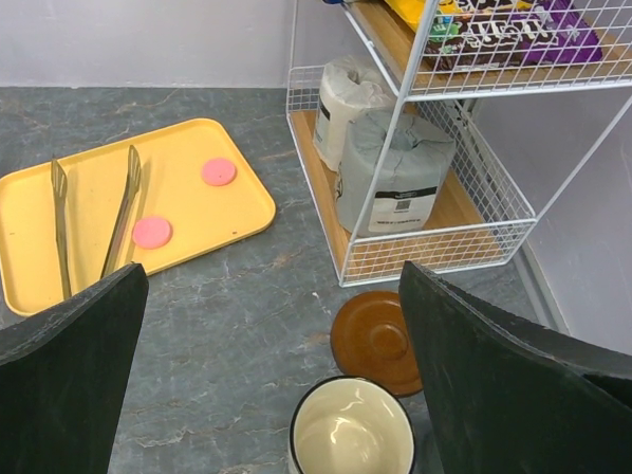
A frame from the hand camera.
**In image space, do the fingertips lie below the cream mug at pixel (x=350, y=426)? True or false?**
false

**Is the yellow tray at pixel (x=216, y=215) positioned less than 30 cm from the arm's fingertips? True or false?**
false

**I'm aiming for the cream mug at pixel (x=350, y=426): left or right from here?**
right

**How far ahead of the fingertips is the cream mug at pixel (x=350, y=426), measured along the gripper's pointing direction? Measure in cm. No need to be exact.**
3

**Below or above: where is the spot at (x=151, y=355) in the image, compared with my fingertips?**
below

